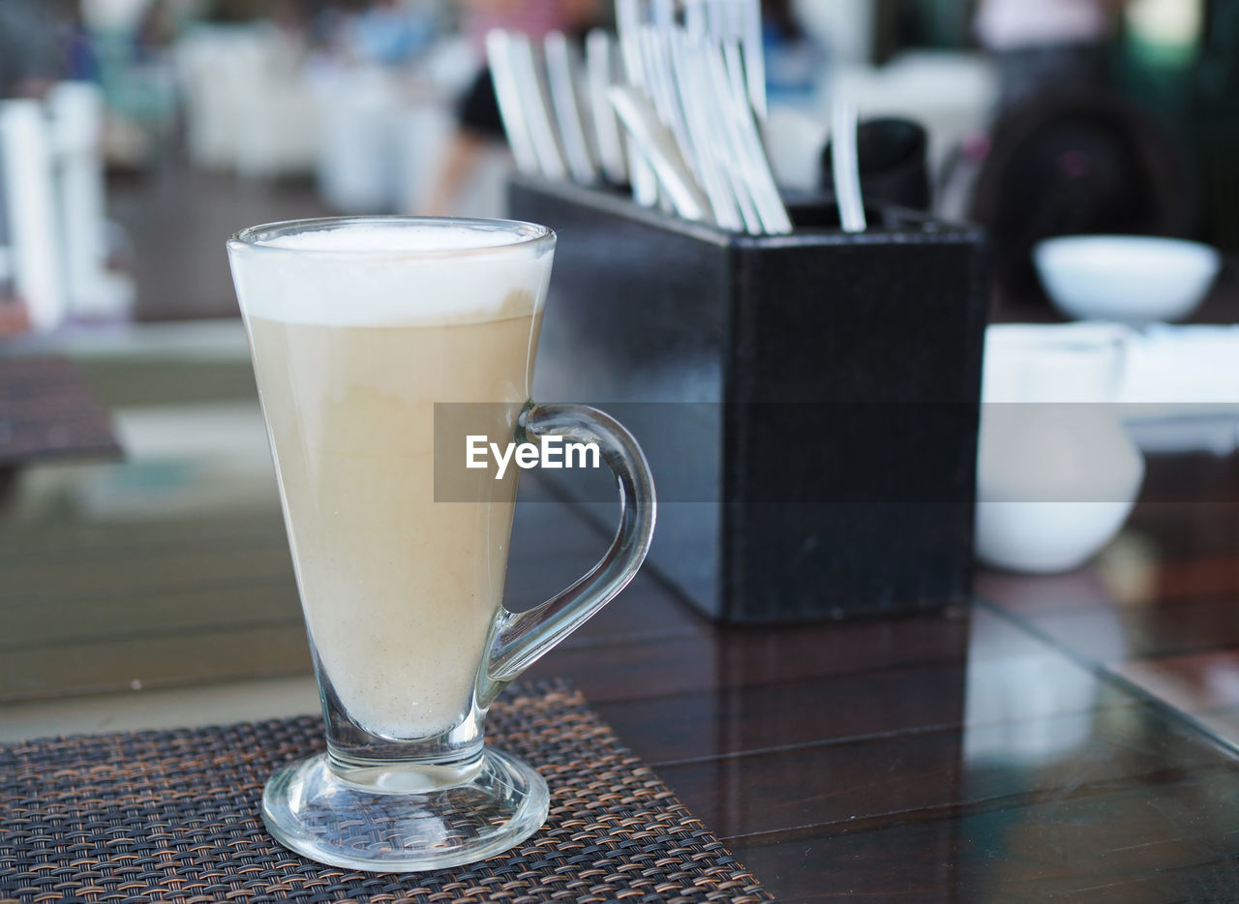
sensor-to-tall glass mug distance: 47.8 centimeters
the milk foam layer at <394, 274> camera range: 45.5 centimeters
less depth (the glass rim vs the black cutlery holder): the glass rim
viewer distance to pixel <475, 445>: 48.3 centimeters
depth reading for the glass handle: 49.0 centimeters
